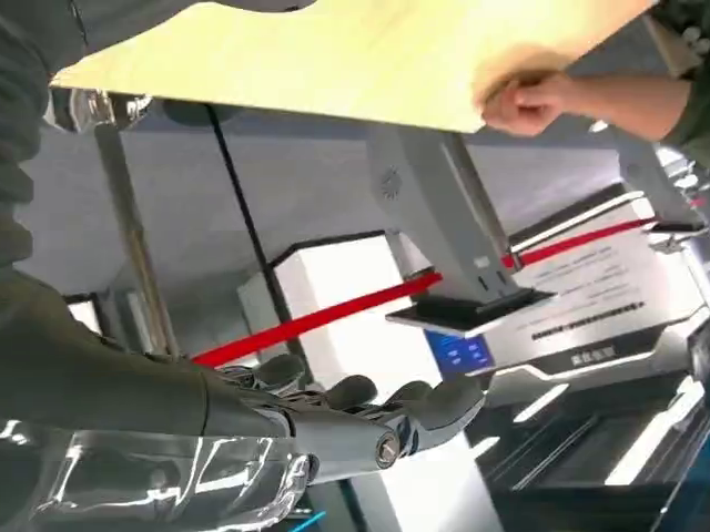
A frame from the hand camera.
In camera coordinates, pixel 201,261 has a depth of 290.2 cm.
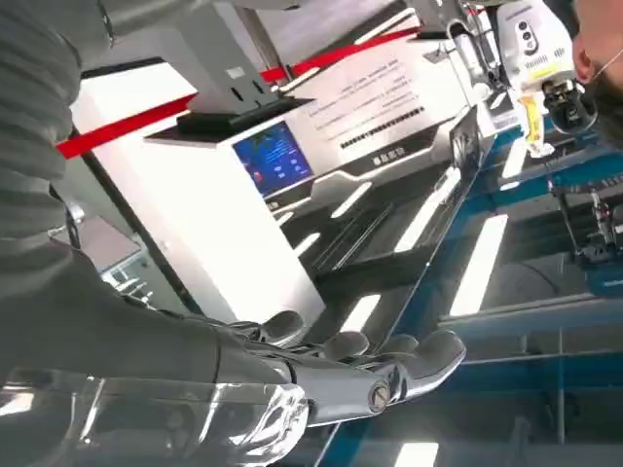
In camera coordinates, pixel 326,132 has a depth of 623.3 cm.
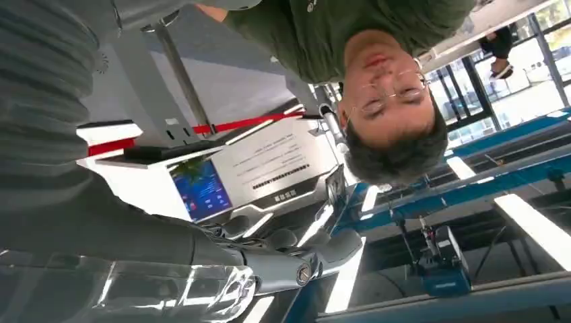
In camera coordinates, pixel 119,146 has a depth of 131.1 cm.
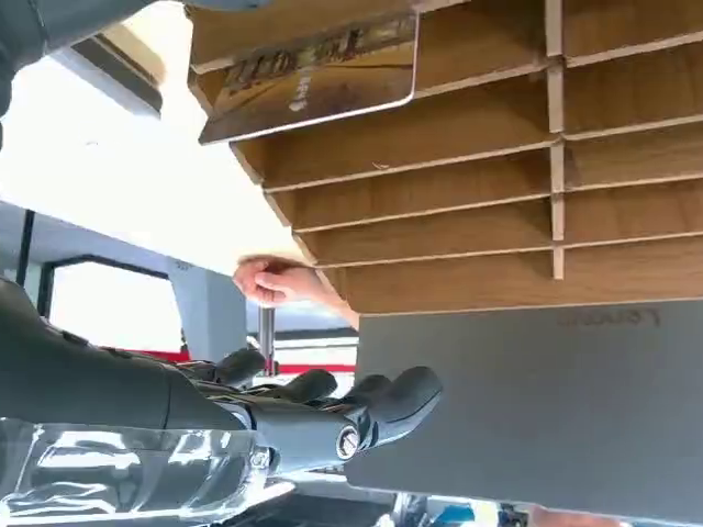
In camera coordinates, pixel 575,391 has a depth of 29.9 cm.
